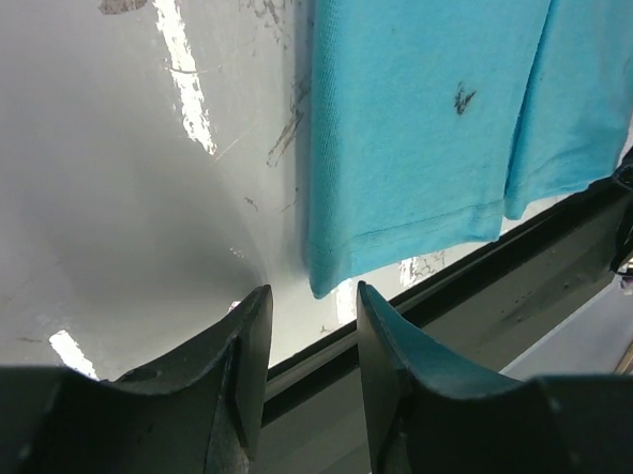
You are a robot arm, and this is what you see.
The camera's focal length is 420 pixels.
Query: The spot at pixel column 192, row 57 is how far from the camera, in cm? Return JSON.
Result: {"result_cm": 10.2}
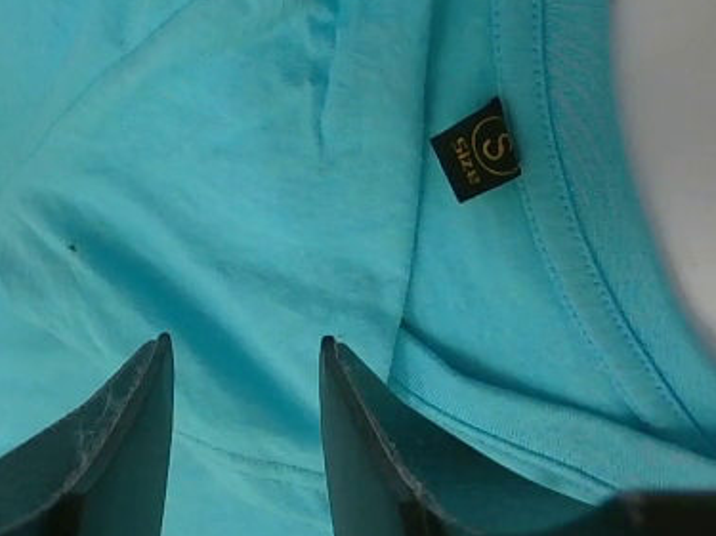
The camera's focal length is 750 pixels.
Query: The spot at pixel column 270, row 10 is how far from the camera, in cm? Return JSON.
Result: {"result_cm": 17.2}
